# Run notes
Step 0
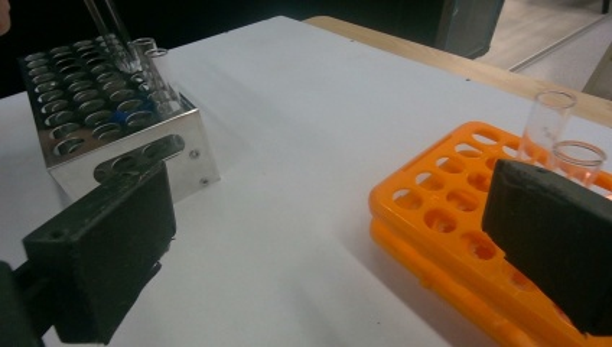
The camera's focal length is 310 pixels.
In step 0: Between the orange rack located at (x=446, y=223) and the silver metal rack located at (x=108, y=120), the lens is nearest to the orange rack.
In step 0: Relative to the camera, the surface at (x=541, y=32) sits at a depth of 87.5 in.
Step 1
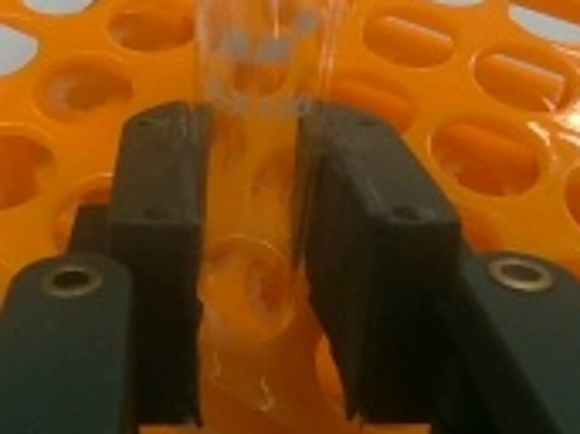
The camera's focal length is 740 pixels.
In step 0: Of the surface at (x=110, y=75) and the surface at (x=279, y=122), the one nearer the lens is the surface at (x=110, y=75).
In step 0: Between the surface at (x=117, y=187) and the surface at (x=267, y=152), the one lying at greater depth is the surface at (x=267, y=152).
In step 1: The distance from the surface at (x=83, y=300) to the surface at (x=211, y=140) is 1.0 in.
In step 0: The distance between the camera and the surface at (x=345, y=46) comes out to 19.2 in.
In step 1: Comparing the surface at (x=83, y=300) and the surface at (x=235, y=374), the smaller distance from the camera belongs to the surface at (x=83, y=300).
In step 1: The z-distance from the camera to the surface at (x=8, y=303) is 2.6 in.
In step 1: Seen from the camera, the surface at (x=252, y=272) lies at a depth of 3.6 in.
